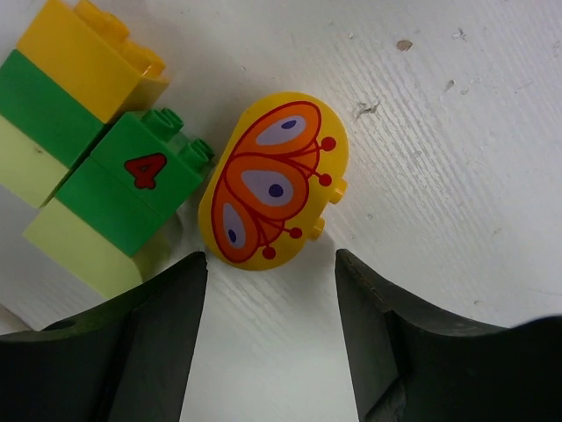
lateral gap from the jaws to the yellow brick located at (81,46): Left 53 mm.
tool tip to the green brick located at (36,105): 98 mm.
the yellow brick located at (81,46) forward separation from the gripper tips along the gripper's axis: 20 mm.
